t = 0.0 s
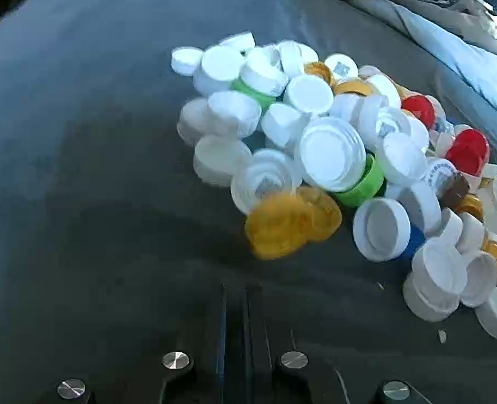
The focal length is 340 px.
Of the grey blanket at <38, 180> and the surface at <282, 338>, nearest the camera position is the surface at <282, 338>.
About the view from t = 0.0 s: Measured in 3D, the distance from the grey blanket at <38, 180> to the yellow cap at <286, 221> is 0.121 metres.
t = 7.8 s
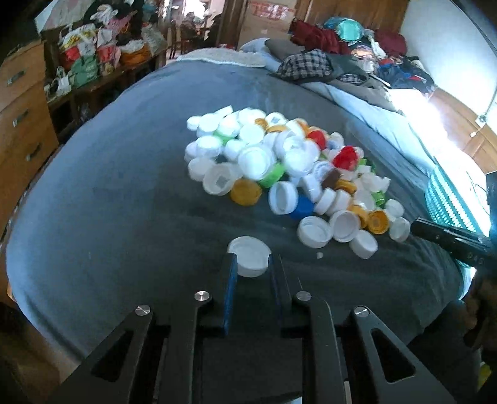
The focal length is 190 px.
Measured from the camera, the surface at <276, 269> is 0.101 metres away.
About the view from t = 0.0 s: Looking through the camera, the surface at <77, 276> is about 0.118 metres away.
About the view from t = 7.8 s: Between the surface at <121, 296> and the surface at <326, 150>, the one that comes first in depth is the surface at <121, 296>.
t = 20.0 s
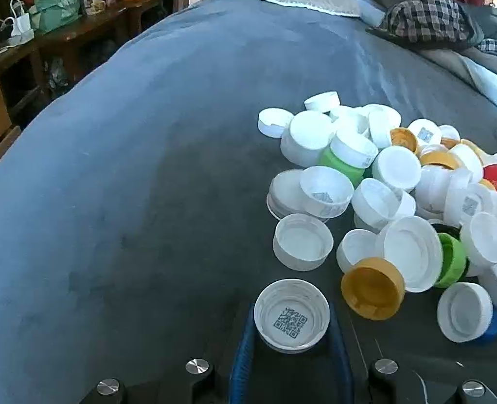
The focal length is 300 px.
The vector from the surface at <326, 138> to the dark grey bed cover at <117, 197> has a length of 0.136 metres.
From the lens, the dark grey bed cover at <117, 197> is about 0.168 metres away.
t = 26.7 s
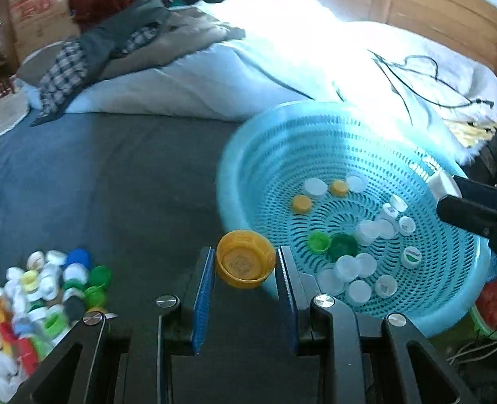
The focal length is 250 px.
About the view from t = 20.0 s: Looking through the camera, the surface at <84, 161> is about 0.188 metres away.
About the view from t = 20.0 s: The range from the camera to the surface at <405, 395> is 0.055 metres.
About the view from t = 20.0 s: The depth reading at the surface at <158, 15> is 1.304 metres.
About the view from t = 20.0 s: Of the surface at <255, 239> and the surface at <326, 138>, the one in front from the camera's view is the surface at <255, 239>.
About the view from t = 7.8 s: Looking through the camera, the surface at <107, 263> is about 0.119 metres away.
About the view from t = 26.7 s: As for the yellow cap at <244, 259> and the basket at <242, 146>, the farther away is the basket.
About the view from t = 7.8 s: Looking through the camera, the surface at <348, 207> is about 0.182 metres away.
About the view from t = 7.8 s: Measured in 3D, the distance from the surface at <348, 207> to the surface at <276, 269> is 0.124 metres.
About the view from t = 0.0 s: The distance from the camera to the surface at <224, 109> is 0.177 metres.
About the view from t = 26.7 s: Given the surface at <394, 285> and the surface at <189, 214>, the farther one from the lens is the surface at <189, 214>.
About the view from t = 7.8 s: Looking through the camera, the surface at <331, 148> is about 0.255 metres away.
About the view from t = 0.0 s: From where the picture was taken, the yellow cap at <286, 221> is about 0.149 metres away.
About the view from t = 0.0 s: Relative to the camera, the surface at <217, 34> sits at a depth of 0.307 metres.
